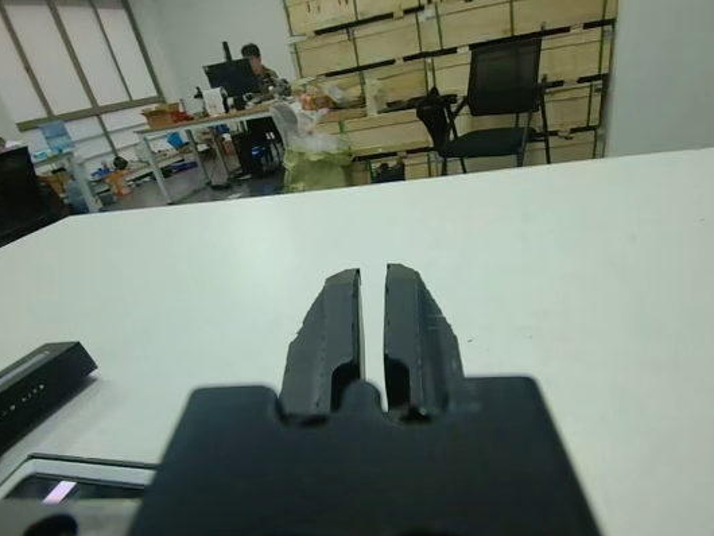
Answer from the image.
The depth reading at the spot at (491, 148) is 2.1 metres.
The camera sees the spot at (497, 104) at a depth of 2.3 metres.
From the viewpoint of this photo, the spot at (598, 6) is 2.2 metres away.
